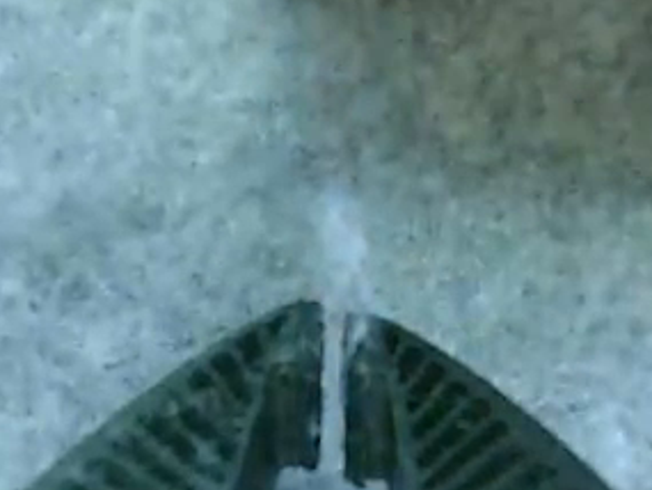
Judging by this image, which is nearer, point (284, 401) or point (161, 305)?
point (284, 401)

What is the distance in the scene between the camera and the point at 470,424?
0.358 ft

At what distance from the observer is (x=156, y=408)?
0.110 m

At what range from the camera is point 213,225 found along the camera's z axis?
14.3 cm

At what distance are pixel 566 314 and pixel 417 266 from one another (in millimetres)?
21

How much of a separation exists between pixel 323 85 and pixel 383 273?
2.7 cm

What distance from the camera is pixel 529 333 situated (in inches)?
5.41

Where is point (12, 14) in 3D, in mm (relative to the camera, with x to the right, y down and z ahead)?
(-45, -33, 149)

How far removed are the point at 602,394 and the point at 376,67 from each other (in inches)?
2.10

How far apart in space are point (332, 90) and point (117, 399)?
5.1 centimetres

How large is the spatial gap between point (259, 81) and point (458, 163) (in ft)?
0.099

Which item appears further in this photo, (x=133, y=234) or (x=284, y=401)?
(x=133, y=234)

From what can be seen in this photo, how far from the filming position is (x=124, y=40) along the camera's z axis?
0.146 meters

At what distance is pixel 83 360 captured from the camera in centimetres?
14.5

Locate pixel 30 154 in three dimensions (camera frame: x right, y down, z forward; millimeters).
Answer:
(-41, -13, 147)

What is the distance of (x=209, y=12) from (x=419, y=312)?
0.168 ft

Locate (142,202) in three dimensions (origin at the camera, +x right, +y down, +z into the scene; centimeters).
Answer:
(-2.5, -0.6, 14.5)

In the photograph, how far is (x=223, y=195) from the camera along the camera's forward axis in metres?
0.143

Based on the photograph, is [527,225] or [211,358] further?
[527,225]

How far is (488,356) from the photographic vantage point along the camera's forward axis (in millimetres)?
138

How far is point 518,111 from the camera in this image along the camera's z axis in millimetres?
139
